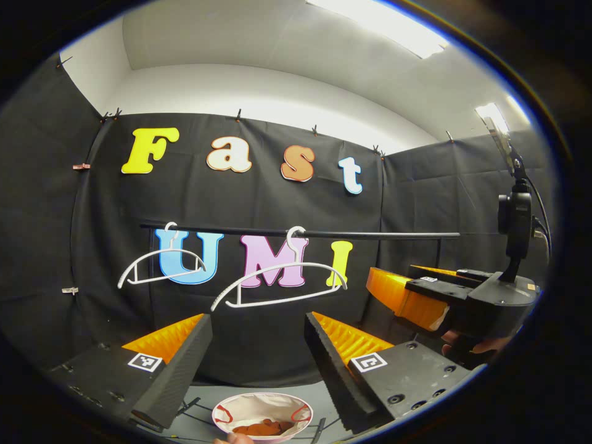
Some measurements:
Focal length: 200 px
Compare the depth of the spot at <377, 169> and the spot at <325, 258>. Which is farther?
The spot at <377, 169>
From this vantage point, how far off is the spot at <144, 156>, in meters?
~0.717 metres
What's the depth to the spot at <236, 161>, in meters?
~0.918 metres
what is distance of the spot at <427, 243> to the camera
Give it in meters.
~1.082 metres
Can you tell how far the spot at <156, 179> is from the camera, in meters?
~0.743 metres
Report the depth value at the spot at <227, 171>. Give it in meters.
~0.890 metres
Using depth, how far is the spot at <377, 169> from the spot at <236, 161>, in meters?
~0.943 metres
